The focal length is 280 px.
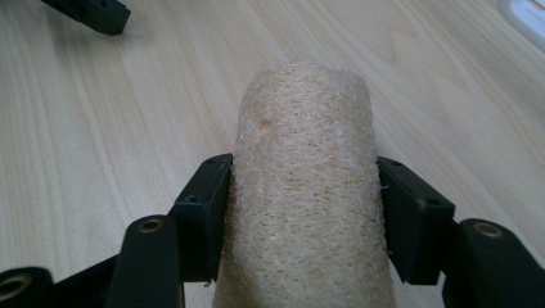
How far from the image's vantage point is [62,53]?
16.1 cm

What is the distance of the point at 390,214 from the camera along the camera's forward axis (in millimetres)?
81

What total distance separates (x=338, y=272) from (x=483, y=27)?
0.169m

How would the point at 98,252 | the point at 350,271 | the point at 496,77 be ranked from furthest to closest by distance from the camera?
the point at 496,77
the point at 98,252
the point at 350,271

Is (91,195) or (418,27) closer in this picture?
(91,195)

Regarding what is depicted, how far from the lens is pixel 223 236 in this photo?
3.16 inches

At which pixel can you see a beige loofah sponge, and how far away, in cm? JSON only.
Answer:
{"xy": [302, 193], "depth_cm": 6.8}

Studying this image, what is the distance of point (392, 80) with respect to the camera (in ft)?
0.471

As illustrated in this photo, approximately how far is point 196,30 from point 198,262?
139 mm

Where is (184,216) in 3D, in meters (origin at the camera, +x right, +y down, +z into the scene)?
(-0.021, 0.015, 0.068)

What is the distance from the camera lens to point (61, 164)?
135mm

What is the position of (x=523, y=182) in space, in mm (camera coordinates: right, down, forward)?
(110, 12, 121)

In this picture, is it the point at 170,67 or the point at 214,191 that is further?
the point at 170,67

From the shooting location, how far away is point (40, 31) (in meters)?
0.169

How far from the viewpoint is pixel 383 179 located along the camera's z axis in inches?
3.33

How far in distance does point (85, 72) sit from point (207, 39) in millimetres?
71

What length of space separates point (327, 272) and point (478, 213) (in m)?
0.094

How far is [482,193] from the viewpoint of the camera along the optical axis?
0.120 metres
